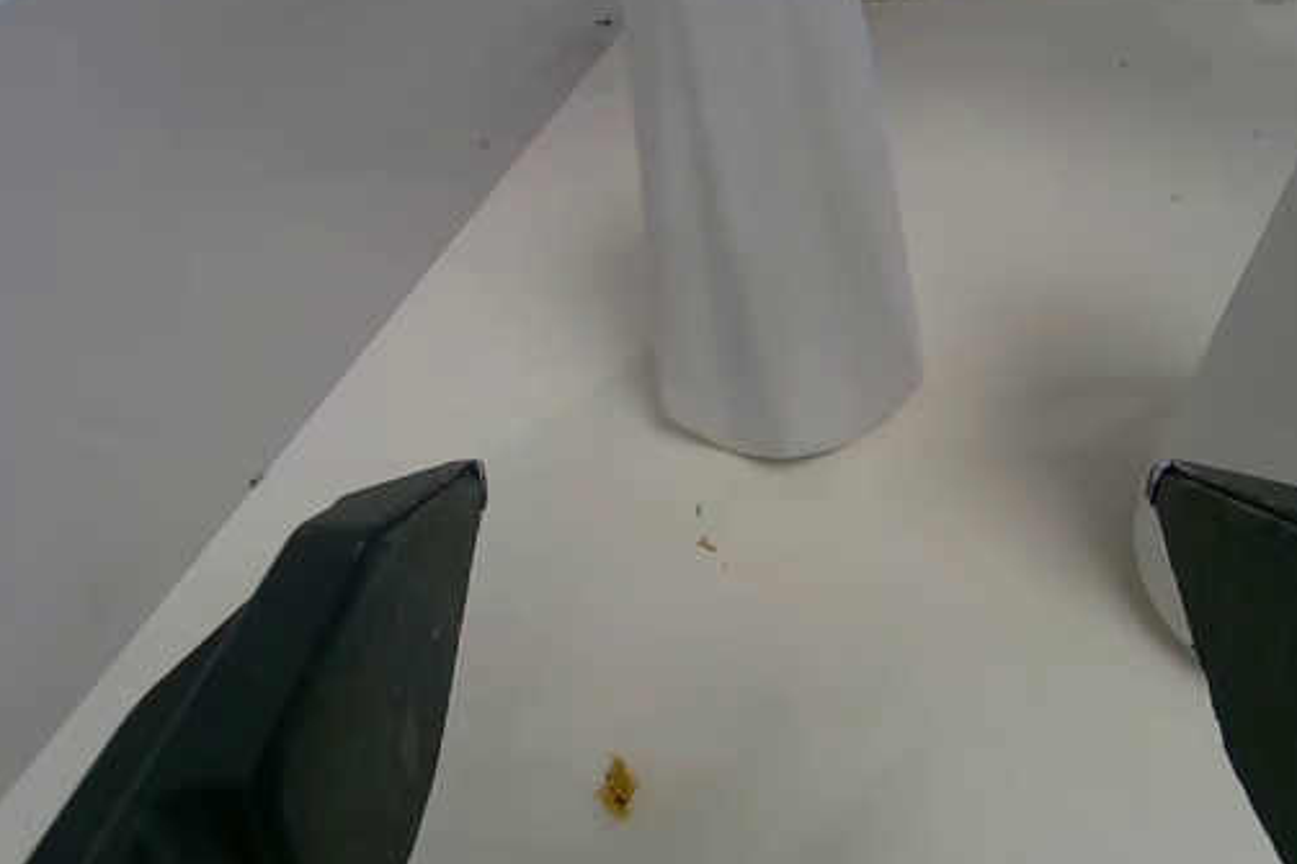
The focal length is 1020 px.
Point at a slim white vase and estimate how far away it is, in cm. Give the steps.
Pixel: (777, 251)
Opposite edges: (641, 163), (882, 136)
Span in pixels = sqrt((882 - 641)**2 + (163 - 136)**2) = 243 px
Physical span ~ 5.7 cm
Distance = focal length * physical span / span in pixels = 1020 * 5.7 / 243 = 23.9 cm
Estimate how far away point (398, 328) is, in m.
0.35
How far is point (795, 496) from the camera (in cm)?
28.3
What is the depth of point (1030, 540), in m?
0.26
